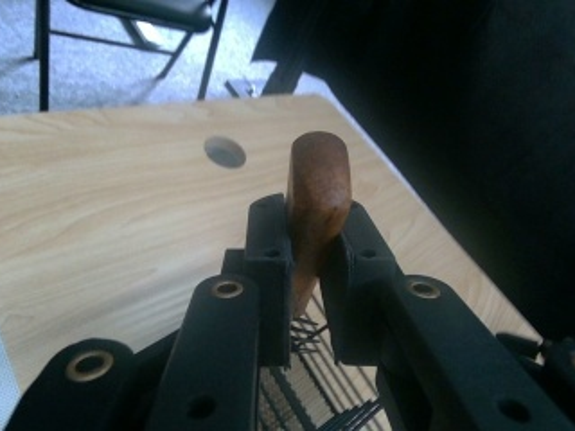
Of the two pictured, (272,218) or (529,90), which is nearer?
(272,218)

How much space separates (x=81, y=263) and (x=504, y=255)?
4.141 ft

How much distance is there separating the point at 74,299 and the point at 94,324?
0.077ft

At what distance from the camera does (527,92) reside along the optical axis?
113.0 centimetres

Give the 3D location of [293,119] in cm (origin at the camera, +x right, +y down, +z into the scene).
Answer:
(0.8, -13.4, 54.4)

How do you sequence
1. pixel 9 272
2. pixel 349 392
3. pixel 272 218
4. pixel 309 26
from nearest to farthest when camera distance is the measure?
pixel 272 218 → pixel 9 272 → pixel 349 392 → pixel 309 26

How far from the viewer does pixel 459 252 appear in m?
0.53

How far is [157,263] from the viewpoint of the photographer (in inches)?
12.45

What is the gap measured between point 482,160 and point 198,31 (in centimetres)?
92.6

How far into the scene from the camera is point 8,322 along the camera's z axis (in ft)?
0.79

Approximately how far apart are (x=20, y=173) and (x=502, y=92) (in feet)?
4.12

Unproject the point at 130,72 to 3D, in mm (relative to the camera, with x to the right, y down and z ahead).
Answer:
(-571, -518, 1380)

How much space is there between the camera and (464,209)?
1.31 metres

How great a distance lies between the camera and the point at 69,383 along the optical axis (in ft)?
0.17

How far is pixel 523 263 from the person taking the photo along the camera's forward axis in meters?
1.20

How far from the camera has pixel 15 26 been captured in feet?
4.15

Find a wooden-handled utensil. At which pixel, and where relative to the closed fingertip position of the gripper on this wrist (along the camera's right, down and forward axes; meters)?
(317, 203), offset (0.003, -0.010, -0.032)

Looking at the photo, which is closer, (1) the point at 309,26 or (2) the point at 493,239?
(2) the point at 493,239
